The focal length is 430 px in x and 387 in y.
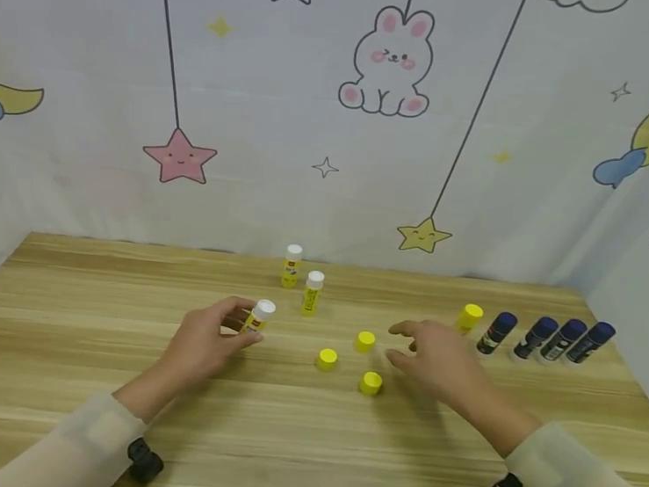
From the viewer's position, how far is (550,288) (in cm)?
82.6

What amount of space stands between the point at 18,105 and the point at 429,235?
654 millimetres

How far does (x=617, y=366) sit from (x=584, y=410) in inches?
5.04

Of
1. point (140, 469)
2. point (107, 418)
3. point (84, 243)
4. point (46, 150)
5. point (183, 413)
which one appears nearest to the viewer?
point (107, 418)

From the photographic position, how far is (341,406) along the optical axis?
0.564 meters

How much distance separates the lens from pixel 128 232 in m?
0.726

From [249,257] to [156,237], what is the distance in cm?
16.8

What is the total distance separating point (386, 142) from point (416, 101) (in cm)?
7.4

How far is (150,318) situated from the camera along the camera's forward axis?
2.056ft

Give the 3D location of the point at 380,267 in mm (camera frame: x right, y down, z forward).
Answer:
(99, 49, 789)

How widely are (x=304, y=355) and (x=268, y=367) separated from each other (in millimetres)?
57

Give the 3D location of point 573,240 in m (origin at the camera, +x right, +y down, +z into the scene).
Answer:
(0.414, -0.006, 0.755)

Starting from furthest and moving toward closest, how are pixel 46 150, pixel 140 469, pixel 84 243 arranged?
pixel 84 243
pixel 46 150
pixel 140 469

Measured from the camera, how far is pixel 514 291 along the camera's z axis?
0.804 m

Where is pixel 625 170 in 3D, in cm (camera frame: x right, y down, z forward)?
(44.7, -12.1, 68.0)

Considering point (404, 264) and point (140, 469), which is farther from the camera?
point (404, 264)

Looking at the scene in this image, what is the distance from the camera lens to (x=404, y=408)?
0.580 metres

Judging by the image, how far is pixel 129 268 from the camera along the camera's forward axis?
69.2 cm

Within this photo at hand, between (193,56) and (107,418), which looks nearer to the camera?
(107,418)

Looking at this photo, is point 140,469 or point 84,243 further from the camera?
point 84,243

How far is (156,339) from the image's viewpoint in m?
0.600

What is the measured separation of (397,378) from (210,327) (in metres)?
0.280

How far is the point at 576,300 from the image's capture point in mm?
814
